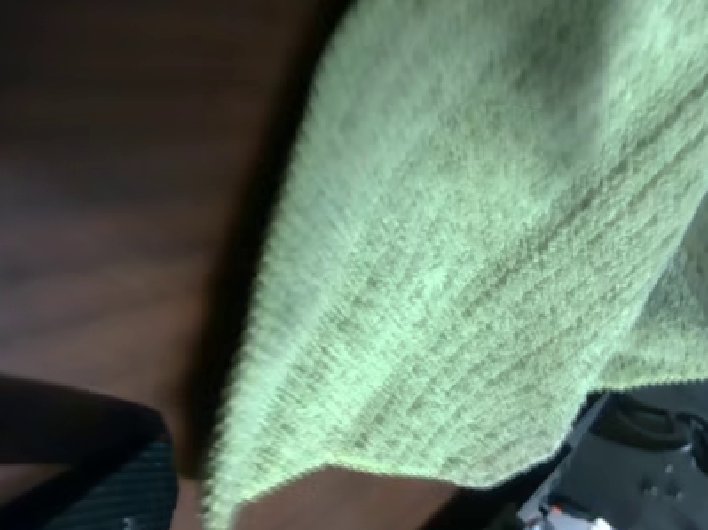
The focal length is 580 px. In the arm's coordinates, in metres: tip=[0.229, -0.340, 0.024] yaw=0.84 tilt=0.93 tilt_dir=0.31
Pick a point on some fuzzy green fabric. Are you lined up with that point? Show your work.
Fuzzy green fabric: at (519, 263)
Where the gripper would land, going straight down: (301, 346)
Gap right in the image ≈ 0.049 m
Gap up in the image ≈ -0.007 m, ignoring height (the point only appears above the landing spot because of the viewpoint)
Image right, in the arm's axes = (cos(yaw), sin(yaw)) = (cos(0.84), sin(0.84)) = (0.667, 0.745)
Image up, in the arm's axes = (-sin(yaw), cos(yaw)) = (-0.745, 0.667)
Move = gap right × image right + gap up × image up = 0.049 × (0.667, 0.745) + (-0.007) × (-0.745, 0.667) = (0.038, 0.032) m
Target = tip + move = (0.229, -0.340) + (0.038, 0.032) = (0.267, -0.308) m
Distance to move = √(0.038² + 0.032²) = 0.050 m
Lined up (within 0.02 m)? 0.050 ≥ 0.02, so no
